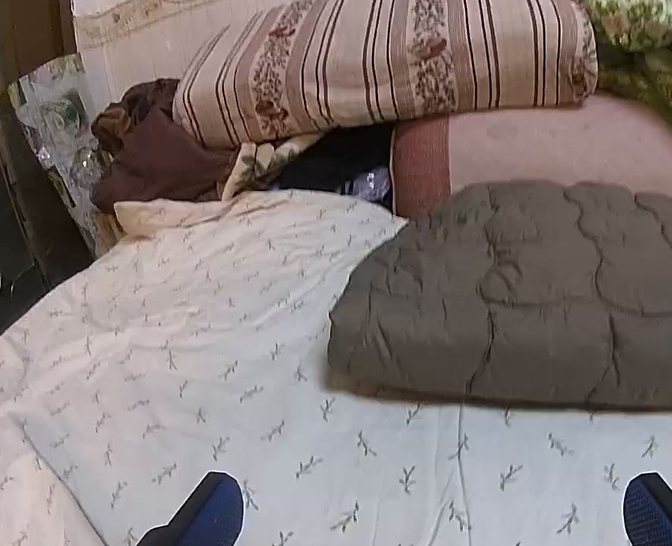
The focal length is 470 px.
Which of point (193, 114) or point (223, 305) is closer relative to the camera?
point (223, 305)

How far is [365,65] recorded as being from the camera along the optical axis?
2.400 feet

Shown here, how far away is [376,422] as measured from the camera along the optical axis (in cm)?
37.0

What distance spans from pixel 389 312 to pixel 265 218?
464mm

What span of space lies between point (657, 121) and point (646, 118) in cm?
2.1

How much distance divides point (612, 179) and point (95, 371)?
0.79 metres

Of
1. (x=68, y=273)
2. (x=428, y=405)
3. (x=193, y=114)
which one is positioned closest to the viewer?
(x=428, y=405)

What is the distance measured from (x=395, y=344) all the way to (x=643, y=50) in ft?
2.40

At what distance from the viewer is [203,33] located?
1036 millimetres

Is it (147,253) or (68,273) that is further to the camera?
(68,273)

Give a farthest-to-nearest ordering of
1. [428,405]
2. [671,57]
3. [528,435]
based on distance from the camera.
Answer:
1. [671,57]
2. [428,405]
3. [528,435]

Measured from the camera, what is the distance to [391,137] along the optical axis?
0.86m

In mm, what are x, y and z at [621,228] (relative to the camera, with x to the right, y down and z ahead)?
(277, -52, 402)

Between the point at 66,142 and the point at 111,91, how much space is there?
0.867 feet

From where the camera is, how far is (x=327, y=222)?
0.76 metres

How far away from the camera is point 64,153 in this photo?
978 millimetres

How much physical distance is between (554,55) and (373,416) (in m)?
0.62

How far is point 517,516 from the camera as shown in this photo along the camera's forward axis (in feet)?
0.86

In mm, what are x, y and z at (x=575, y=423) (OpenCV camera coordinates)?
(189, 118, 326)

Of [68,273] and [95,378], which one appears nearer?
[95,378]

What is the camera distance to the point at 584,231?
0.41 m

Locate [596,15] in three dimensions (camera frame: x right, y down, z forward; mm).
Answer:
(431, -491, 664)

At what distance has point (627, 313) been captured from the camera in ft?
1.03
